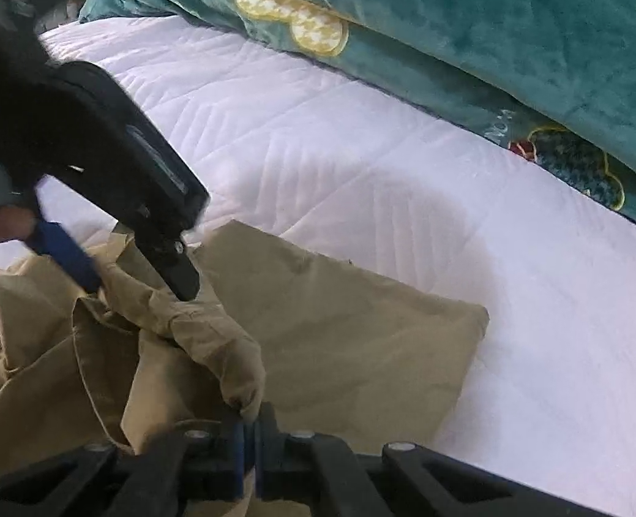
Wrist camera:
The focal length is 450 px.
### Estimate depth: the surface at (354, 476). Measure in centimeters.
7.5

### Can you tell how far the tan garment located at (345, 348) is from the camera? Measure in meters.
0.275

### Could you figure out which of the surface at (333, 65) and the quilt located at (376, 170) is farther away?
surface at (333, 65)

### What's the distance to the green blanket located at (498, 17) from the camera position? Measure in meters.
0.467

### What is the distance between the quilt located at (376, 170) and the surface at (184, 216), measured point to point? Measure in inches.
13.6

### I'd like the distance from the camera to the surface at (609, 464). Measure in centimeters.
29.2

